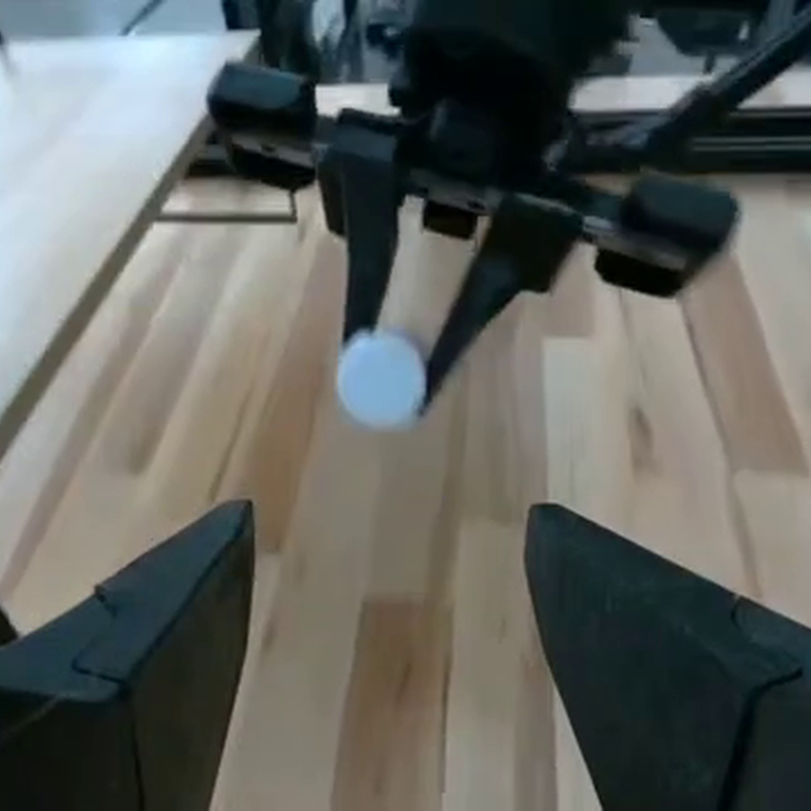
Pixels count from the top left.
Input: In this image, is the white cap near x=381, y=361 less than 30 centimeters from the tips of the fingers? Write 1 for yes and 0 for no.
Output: 1
